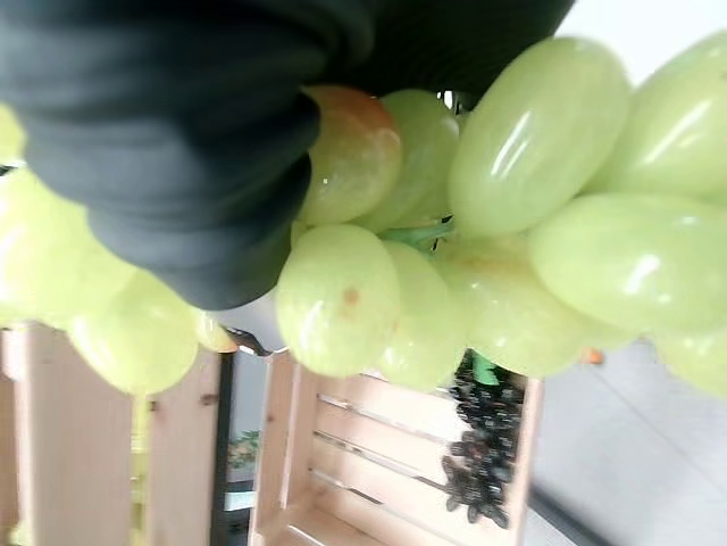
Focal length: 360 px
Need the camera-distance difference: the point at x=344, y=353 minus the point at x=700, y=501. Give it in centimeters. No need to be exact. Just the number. -51
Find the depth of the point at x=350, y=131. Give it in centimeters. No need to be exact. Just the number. 7
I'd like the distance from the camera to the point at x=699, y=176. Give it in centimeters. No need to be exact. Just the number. 6
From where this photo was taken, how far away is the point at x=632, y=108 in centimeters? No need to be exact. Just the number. 7
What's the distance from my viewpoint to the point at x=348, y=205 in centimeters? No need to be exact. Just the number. 8
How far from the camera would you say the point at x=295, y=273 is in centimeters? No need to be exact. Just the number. 7
